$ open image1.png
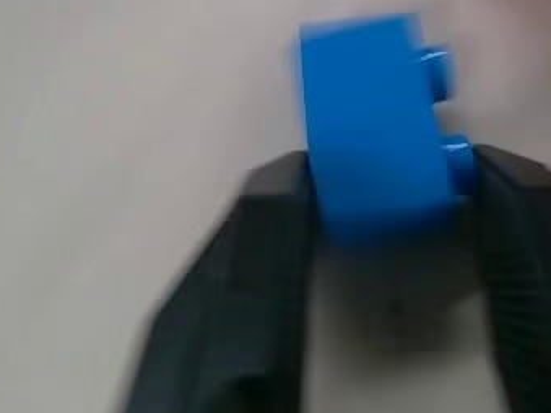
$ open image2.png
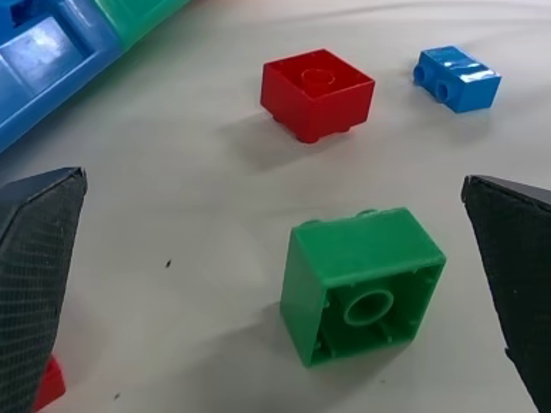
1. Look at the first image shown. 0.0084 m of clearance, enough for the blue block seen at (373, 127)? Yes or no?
No.
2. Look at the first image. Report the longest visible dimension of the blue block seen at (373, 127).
~0.034 m.
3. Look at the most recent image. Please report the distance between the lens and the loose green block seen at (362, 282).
~0.133 m.
